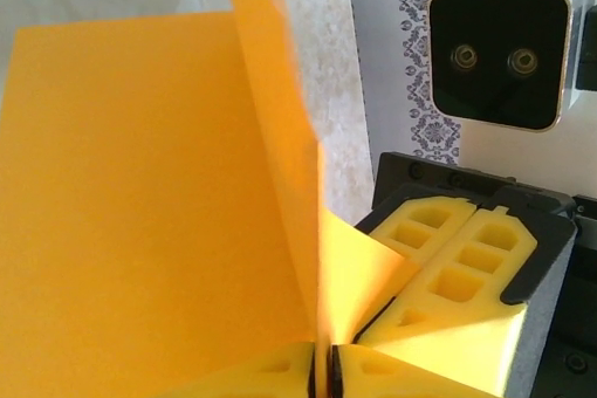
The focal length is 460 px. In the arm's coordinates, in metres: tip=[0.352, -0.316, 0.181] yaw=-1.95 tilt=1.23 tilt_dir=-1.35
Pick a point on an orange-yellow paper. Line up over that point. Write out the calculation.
Orange-yellow paper: at (152, 256)
Spot straight below the gripper: (177, 346)
Error right in the image ≈ -0.002 m
Error up in the image ≈ 0.022 m
Image right, in the arm's axes = (cos(yaw), sin(yaw)) = (cos(-1.95), sin(-1.95)) = (-0.370, -0.929)
Image up, in the arm's axes = (-sin(yaw), cos(yaw)) = (0.929, -0.370)
Move = error right × image right + error up × image up = -0.002 × (-0.370, -0.929) + 0.022 × (0.929, -0.370) = (0.021, -0.006) m
New position = tip + move = (0.352, -0.316) + (0.021, -0.006) = (0.373, -0.322) m
Distance to move = √(0.021² + (-0.006)²) = 0.022 m
Lined up before moving (within 0.02 m)? 0.022 ≥ 0.02, so no
